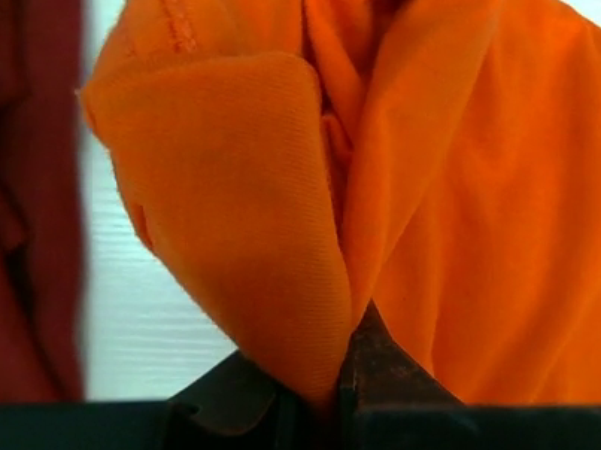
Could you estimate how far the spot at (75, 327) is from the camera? 22.3 cm
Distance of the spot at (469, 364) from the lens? 17.7 cm
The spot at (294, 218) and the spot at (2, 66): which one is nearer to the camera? the spot at (294, 218)
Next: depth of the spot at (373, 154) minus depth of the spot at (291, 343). 4.8 cm
